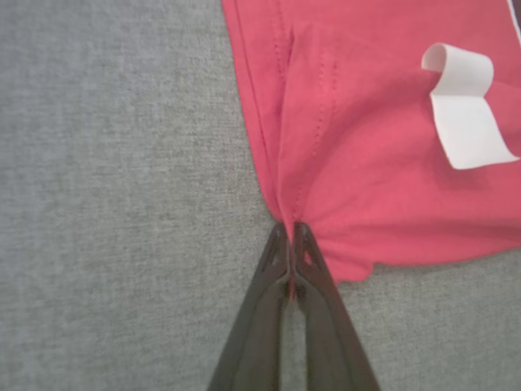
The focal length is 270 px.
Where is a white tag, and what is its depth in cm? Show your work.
Location: (476, 148)
Opposite edges: (450, 46), (483, 165)
Span in the image = sqrt((483 - 450)**2 + (165 - 46)**2) = 123 px
Physical span ~ 4.7 cm
Distance = focal length * physical span / span in the image = 270 * 4.7 / 123 = 10.3 cm
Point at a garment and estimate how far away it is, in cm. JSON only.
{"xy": [357, 177], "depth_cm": 10.1}
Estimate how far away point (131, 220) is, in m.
0.09
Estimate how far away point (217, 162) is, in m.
0.09
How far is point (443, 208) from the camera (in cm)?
10.5
